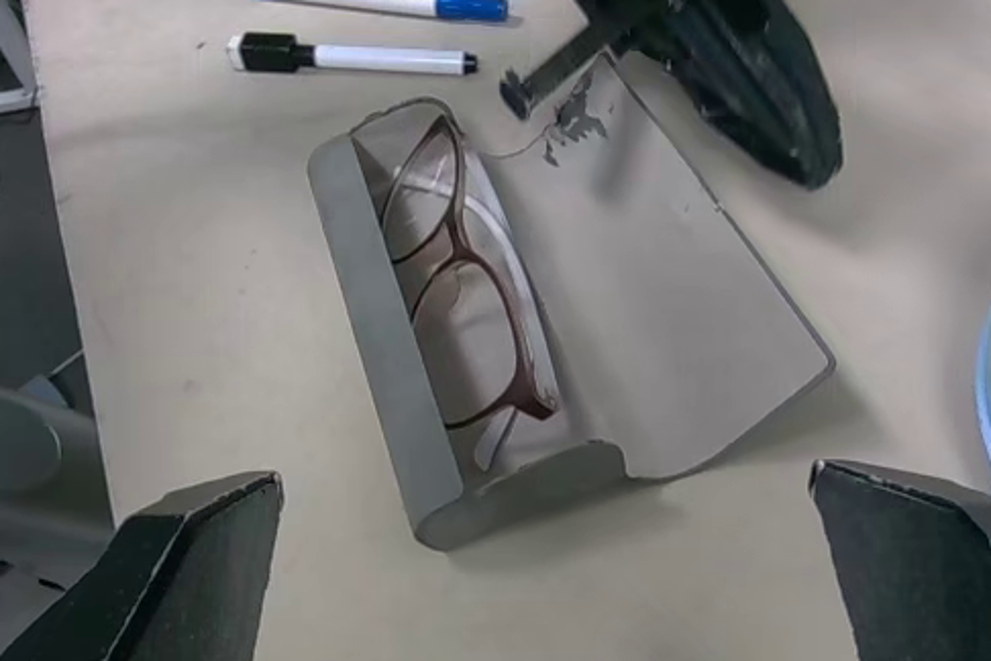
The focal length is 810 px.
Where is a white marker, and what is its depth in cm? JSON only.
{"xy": [253, 52], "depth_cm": 34.4}
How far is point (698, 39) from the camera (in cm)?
22.9
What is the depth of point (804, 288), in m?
0.26
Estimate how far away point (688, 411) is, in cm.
24.0
